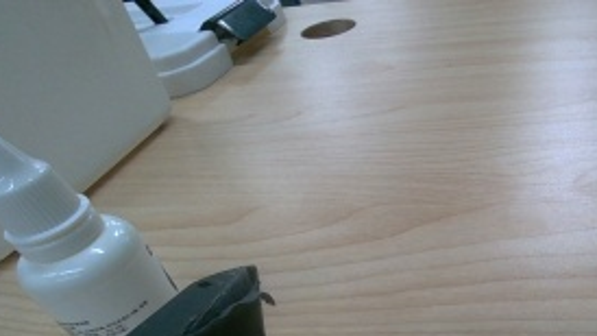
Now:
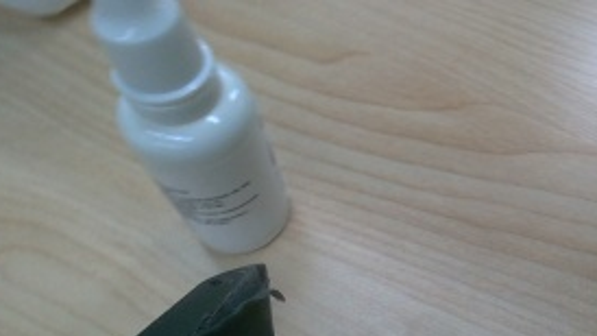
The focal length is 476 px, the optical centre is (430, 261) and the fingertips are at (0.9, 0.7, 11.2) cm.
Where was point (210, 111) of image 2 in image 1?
[92, 243]
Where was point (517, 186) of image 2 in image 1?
[409, 254]
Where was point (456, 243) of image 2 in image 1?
[364, 313]
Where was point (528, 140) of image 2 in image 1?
[411, 220]
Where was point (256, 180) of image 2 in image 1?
[152, 299]
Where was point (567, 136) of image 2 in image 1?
[443, 206]
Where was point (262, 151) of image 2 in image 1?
[155, 274]
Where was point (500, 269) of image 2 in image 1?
[410, 320]
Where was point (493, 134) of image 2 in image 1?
[380, 224]
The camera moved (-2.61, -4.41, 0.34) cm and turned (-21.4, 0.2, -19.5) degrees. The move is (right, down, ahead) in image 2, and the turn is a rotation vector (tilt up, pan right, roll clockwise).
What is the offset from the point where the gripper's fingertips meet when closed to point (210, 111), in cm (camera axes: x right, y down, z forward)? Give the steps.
Match in image 1: (92, 243)
Lens distortion: small
Without the rotation = (92, 243) rotated by (21.4, -0.2, 19.5) degrees = (103, -79)
Shift in y = -79 - 111 = -190 px
Pixels from centre = -79 - 261 = -340 px
Depth = (focal length · move down - pixels from centre · move ahead) / shift = (476 · (-4.41) - (-340) · 0.34) / (-190) = (-2099.16 - (-115.6)) / (-190) = -1983.56 / (-190) = 10.4 cm
Right of the camera = (x - centre x) · depth / focal length = (210 - 430) · 10.4 / 476 = -4.8 cm
Down from the camera = (y - centre y) · depth / focal length = (111 - 261) · 10.4 / 476 = -3.3 cm
From the fingertips = (right, down, depth) - fingertips = (-4.8, -3.3, 10.4) - (0.9, 0.7, 11.2) = (-5.7, -4.0, -0.8) cm
Is that point where the fingertips would close? no
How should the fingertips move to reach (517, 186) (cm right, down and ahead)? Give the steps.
Match in image 1: (409, 254)
Lens distortion: small
Without the rotation = (409, 254) rotated by (21.4, -0.2, 19.5) degrees = (441, 62)
Shift in y = 62 - 186 = -124 px
Pixels from centre = 62 - 261 = -199 px
Depth = (focal length · move down - pixels from centre · move ahead) / shift = (476 · (-4.41) - (-199) · 0.34) / (-124) = (-2099.16 - (-67.66)) / (-124) = -2031.5 / (-124) = 16.4 cm
Right of the camera = (x - centre x) · depth / focal length = (517 - 430) · 16.4 / 476 = 3.0 cm
Down from the camera = (y - centre y) · depth / focal length = (186 - 261) · 16.4 / 476 = -2.6 cm
From the fingertips = (right, down, depth) - fingertips = (3.0, -2.6, 16.4) - (0.9, 0.7, 11.2) = (2.1, -3.3, 5.2) cm
Is that point where the fingertips would close? no
